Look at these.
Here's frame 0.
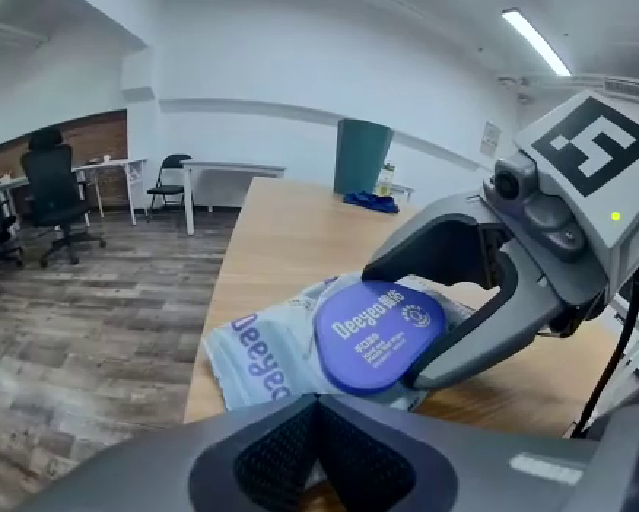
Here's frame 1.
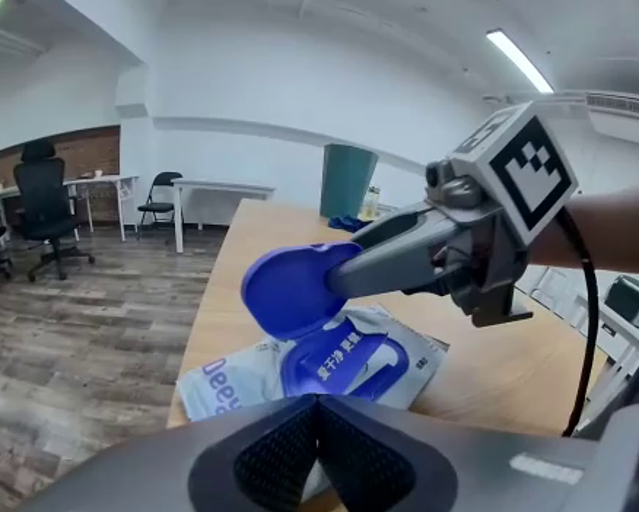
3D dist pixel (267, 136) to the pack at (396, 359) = 3126 mm
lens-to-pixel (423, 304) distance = 327 mm
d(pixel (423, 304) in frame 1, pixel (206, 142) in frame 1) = 3140 mm
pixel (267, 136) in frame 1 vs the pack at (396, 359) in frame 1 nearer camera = the pack at (396, 359) in frame 1
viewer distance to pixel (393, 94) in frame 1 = 2788 mm
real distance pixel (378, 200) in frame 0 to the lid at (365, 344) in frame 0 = 659 mm
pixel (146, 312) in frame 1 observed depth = 1175 mm
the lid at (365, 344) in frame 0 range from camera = 113 mm
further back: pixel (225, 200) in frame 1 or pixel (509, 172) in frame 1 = pixel (225, 200) in frame 1
